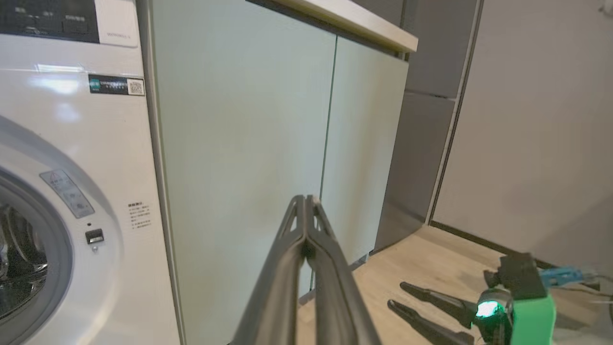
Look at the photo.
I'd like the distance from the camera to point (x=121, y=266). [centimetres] Looks like 36.4 cm.
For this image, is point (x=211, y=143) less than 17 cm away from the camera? No.
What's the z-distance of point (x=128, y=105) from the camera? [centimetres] I'd estimate 31.7 cm.
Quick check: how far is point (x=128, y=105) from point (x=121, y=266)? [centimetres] Close to 25.2 cm.
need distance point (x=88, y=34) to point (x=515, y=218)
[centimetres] I get 197.6 cm.
